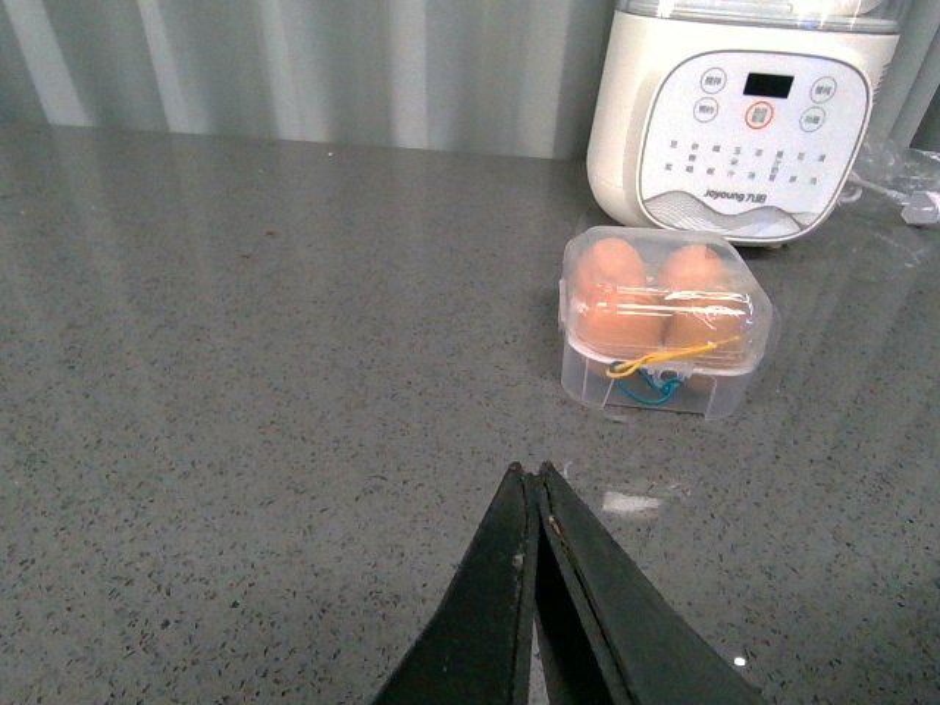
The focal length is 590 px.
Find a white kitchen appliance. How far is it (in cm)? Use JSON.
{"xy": [732, 113], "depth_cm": 41.4}
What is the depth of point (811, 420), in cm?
31.0
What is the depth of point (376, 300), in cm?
39.6
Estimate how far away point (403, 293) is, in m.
0.406
